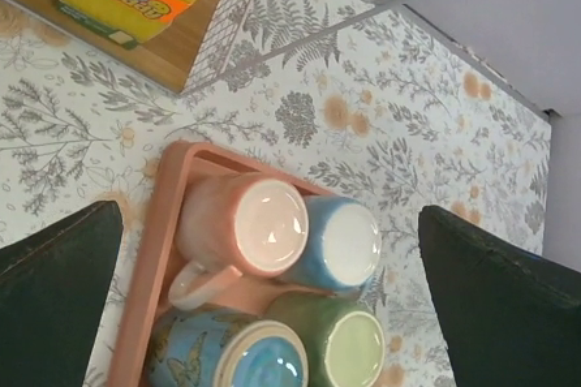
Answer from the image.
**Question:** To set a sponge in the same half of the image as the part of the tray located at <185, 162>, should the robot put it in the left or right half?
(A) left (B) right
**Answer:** A

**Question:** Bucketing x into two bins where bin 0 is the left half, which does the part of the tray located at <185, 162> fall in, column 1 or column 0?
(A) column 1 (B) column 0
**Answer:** B

